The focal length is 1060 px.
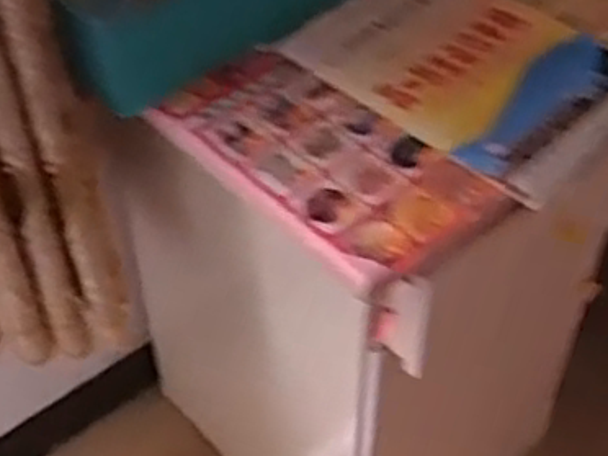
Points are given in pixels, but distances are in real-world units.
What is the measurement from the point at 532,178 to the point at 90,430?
0.866m

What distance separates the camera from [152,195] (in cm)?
130.2

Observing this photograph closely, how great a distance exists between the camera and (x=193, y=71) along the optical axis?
95.6 cm

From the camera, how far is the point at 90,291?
1.066 meters

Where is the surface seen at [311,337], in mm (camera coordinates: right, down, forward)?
(10, 150, 1437)

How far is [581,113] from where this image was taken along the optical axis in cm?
91.3

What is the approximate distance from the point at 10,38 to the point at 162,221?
1.645ft

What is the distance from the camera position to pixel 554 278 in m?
1.216

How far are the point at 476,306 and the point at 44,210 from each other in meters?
0.518

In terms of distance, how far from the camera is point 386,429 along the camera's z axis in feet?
4.307

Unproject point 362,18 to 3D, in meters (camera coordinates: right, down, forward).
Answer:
(0.055, -0.197, 1.014)

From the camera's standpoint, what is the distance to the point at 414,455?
4.364 ft

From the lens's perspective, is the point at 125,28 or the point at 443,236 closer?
the point at 443,236

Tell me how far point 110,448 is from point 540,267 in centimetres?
68.3

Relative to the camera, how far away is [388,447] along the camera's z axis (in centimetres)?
132.1

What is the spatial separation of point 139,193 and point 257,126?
42.2 cm

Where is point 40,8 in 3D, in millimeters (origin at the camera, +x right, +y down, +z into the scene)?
(-213, -176, 867)

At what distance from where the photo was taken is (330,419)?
1525mm

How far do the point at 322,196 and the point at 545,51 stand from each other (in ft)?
0.923
